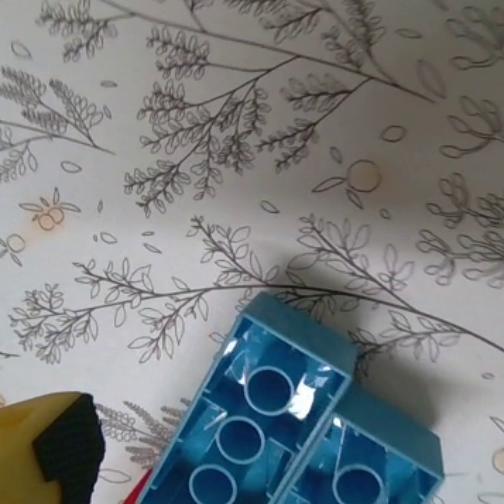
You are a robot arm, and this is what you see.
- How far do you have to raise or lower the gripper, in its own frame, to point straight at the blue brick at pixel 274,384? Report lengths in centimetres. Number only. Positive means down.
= +3.0
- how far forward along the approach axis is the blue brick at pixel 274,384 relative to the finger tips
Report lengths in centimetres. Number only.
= 4.0
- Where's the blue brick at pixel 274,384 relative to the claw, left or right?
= left
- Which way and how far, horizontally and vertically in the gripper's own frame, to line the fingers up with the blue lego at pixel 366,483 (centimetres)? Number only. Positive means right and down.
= (+1.0, +5.5)
